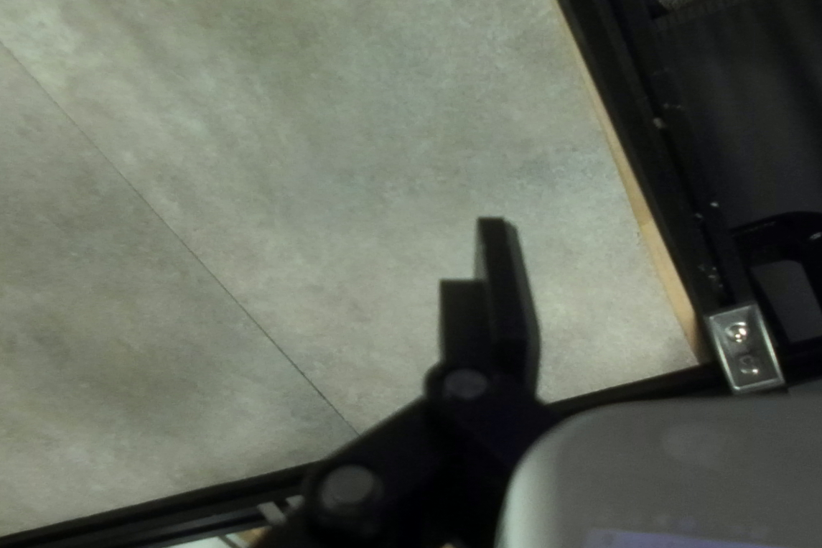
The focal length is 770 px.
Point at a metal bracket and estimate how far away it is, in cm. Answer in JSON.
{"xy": [748, 360], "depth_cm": 29.4}
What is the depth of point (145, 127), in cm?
26.7
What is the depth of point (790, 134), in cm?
77.2
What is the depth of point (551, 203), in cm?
27.0
